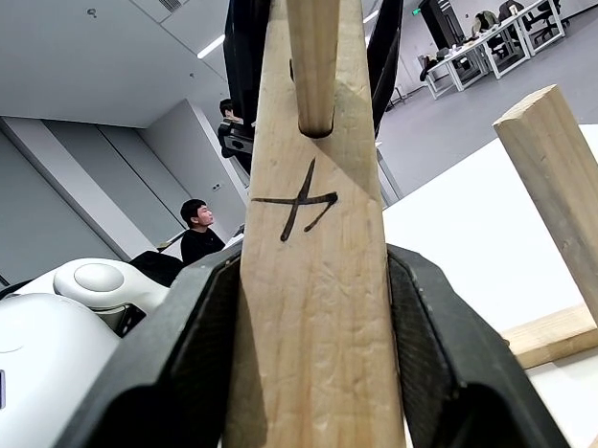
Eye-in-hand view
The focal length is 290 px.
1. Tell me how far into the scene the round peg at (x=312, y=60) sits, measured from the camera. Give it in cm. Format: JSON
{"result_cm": 8.0}
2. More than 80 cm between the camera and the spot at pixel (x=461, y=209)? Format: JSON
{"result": false}
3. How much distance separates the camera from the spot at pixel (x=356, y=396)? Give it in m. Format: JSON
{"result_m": 0.066}
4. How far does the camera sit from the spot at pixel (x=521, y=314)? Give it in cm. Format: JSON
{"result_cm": 31.8}
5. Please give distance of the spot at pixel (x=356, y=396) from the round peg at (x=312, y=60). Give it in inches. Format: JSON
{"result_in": 3.4}
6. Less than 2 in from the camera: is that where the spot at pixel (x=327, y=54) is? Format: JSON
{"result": false}
